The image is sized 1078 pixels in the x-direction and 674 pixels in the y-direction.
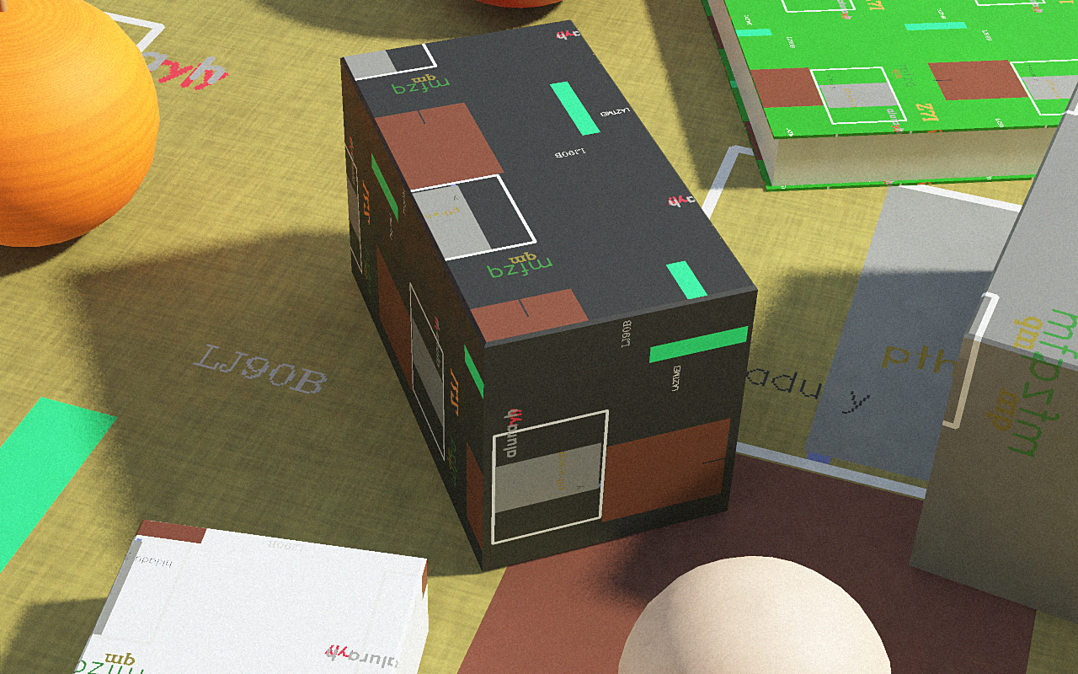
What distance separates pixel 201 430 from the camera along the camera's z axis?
0.465m

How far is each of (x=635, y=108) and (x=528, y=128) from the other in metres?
0.145

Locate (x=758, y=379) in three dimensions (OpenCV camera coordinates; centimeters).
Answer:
(5.9, 1.2, 48.5)

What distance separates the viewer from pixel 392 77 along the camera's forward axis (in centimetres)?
46.0

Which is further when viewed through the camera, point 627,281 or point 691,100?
point 691,100

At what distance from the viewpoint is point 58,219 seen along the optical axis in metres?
0.493

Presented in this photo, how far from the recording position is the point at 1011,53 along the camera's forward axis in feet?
1.888

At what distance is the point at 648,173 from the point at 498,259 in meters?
0.049

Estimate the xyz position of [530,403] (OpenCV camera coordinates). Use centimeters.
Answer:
(-0.2, 1.5, 39.9)

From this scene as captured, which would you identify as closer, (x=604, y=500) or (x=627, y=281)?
(x=627, y=281)

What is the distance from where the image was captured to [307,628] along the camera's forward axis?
1.255ft

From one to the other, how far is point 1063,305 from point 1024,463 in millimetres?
36

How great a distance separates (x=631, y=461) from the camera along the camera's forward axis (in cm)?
42.3

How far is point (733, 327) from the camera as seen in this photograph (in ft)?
1.330

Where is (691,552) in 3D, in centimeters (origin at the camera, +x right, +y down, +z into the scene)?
(3.7, 5.2, 43.7)

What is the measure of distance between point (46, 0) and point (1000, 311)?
27.1 cm

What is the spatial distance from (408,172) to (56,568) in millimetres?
126

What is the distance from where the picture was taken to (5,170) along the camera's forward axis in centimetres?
47.7

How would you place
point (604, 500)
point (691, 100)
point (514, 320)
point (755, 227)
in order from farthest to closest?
point (691, 100)
point (755, 227)
point (604, 500)
point (514, 320)

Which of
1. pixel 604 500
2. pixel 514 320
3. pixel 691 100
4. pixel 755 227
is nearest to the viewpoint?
pixel 514 320

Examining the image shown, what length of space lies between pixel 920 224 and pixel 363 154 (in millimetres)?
178

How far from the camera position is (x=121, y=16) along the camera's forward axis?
2.025 ft

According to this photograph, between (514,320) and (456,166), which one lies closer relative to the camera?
(514,320)
